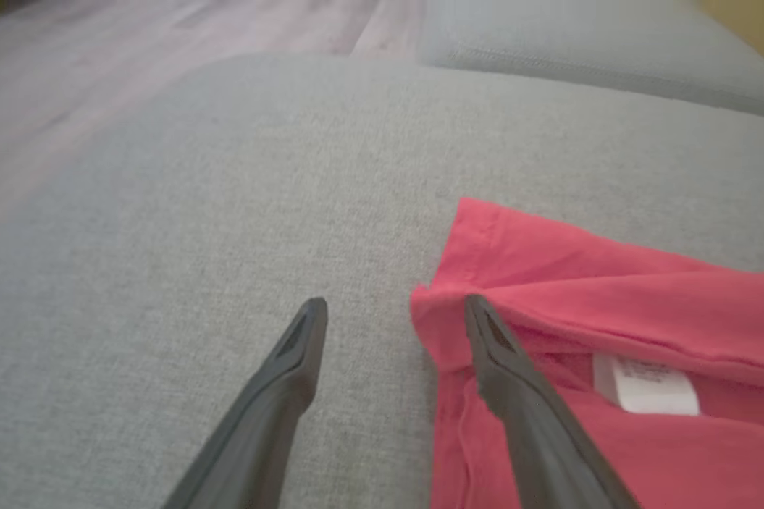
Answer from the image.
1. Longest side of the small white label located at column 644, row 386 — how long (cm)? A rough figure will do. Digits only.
3
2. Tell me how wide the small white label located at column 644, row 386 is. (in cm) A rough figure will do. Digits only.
2
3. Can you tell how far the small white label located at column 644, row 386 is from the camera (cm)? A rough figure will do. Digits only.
12
